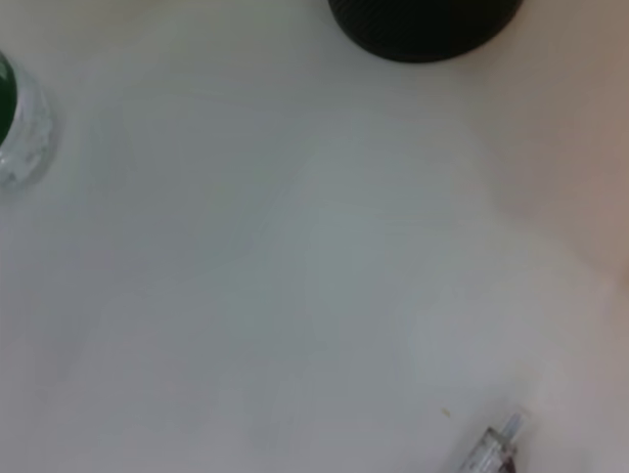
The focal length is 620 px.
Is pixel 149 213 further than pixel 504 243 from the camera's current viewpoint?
Yes

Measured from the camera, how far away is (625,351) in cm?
19.9

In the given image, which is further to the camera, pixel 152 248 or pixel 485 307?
pixel 152 248

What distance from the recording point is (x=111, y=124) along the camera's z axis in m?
0.260

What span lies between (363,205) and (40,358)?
13.8 cm

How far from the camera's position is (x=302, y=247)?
0.230 m

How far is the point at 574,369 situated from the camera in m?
0.201

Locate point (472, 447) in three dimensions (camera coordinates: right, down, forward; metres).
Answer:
(0.051, 0.069, 0.202)

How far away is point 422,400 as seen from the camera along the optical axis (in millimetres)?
209

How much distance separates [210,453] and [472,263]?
0.114 metres

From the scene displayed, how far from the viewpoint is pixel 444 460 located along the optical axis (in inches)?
8.02

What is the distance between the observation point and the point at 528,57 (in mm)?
227

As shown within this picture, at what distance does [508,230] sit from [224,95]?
0.404 ft

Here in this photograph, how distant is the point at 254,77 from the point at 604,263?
0.148 meters

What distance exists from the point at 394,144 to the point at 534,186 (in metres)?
0.052

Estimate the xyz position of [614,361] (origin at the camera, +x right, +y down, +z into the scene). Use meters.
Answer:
(0.096, 0.040, 0.199)

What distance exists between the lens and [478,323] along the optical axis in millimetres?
211

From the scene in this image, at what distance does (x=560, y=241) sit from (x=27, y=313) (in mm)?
203

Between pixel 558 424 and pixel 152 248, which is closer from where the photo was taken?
pixel 558 424

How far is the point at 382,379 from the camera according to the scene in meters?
0.214

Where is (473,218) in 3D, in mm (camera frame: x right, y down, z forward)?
(56, -6, 219)
